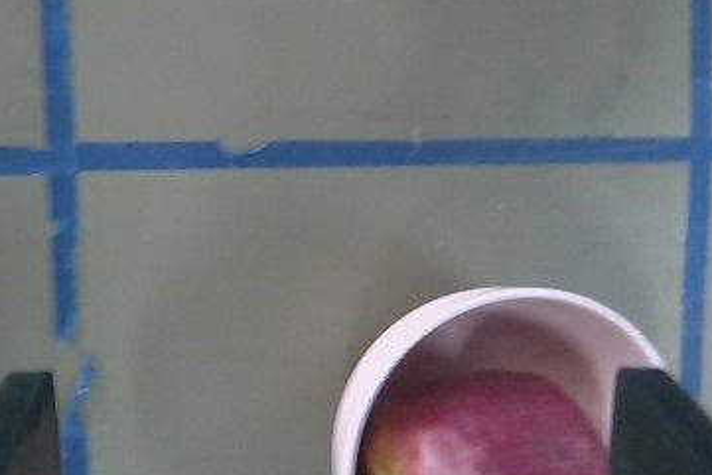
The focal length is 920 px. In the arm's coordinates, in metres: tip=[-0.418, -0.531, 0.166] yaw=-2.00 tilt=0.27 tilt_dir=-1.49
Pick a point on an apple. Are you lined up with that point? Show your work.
Apple: pixel (488, 462)
Where the gripper would land: (196, 254)
Error right in the image ≈ 0.078 m
Error up in the image ≈ -0.058 m
Image right, in the arm's axes = (cos(yaw), sin(yaw)) = (cos(-2.00), sin(-2.00)) = (-0.416, -0.909)
Image up, in the arm's axes = (-sin(yaw), cos(yaw)) = (0.909, -0.416)
Move = error right × image right + error up × image up = 0.078 × (-0.416, -0.909) + (-0.058) × (0.909, -0.416) = (-0.085, -0.047) m
Goal = tip + move = (-0.418, -0.531) + (-0.085, -0.047) = (-0.503, -0.578) m
Distance to move = √((-0.085)² + (-0.047)²) = 0.097 m
Lined up (within 0.02 m)? 0.097 ≥ 0.02, so no
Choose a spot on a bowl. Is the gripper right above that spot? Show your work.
Bowl: pixel (567, 338)
Where the gripper would land: (196, 254)
Error right in the image ≈ 0.124 m
Error up in the image ≈ -0.030 m
Image right, in the arm's axes = (cos(yaw), sin(yaw)) = (cos(-2.00), sin(-2.00)) = (-0.416, -0.909)
Image up, in the arm's axes = (-sin(yaw), cos(yaw)) = (0.909, -0.416)
Move = error right × image right + error up × image up = 0.124 × (-0.416, -0.909) + (-0.030) × (0.909, -0.416) = (-0.079, -0.100) m
Goal = tip + move = (-0.418, -0.531) + (-0.079, -0.100) = (-0.497, -0.631) m
Distance to move = √((-0.079)² + (-0.100)²) = 0.127 m
Lined up (within 0.02 m)? 0.127 ≥ 0.02, so no
